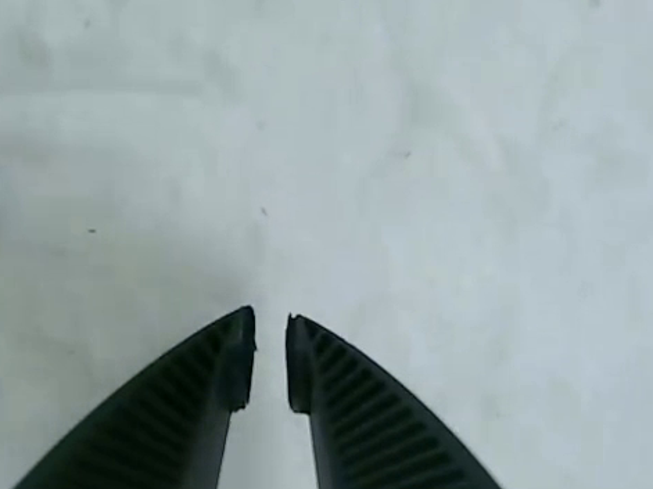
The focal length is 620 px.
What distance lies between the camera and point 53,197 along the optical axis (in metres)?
0.149

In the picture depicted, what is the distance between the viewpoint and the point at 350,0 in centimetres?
15.8

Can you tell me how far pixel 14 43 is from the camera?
145 millimetres

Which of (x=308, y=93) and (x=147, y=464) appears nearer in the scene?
(x=147, y=464)

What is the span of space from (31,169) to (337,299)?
8.2 cm

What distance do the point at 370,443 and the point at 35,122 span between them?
0.111 meters

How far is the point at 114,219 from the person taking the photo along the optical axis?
151 mm

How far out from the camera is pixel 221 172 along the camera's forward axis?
155mm

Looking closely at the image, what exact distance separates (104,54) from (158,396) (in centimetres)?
8.6

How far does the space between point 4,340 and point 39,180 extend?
0.130ft

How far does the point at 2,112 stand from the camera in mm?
147

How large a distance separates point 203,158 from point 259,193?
0.053 feet

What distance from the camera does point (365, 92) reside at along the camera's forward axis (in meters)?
0.160

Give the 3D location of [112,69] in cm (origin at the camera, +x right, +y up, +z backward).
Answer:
(-5.1, 4.2, -15.0)

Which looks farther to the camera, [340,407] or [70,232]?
[70,232]

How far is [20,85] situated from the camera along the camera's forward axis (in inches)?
5.78

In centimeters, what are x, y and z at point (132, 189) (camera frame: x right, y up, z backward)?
(-4.7, 1.4, -15.2)

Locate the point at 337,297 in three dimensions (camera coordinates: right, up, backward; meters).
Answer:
(0.003, -0.014, -0.162)

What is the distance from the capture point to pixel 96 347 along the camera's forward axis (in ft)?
0.501
